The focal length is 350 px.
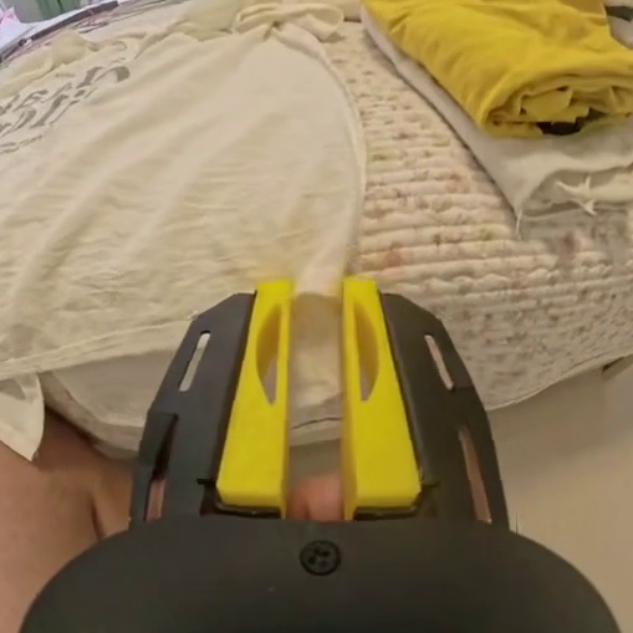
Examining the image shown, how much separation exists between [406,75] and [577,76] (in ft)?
0.536

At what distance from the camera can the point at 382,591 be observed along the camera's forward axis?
1.67 inches

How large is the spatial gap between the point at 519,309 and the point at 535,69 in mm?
152

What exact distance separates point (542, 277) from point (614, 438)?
0.842 m

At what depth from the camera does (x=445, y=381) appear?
3.23 inches

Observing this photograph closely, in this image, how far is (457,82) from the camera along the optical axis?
19.2 centimetres

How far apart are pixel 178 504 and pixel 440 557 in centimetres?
4.7

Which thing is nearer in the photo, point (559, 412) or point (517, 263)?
point (517, 263)

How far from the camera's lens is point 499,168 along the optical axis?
187mm

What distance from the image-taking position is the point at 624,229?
198 mm

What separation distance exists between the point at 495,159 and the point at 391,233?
0.087 metres

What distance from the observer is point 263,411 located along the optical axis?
0.249 feet

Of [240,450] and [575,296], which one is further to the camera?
[575,296]

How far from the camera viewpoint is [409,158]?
205 millimetres

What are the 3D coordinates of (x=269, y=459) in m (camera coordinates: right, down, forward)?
(-0.009, 0.029, 0.067)

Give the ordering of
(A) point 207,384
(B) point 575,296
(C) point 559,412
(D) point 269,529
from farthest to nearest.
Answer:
(C) point 559,412
(B) point 575,296
(A) point 207,384
(D) point 269,529

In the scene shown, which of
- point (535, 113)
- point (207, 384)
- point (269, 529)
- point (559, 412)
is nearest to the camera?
point (269, 529)

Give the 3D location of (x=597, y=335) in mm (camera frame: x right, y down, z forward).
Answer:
(263, 23, 265)

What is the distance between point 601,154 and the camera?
175mm

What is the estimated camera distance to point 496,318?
21.9 centimetres

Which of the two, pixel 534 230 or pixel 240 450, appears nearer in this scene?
pixel 240 450

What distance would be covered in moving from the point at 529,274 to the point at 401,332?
0.158m

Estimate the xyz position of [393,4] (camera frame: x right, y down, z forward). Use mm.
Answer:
(78, -312, 259)
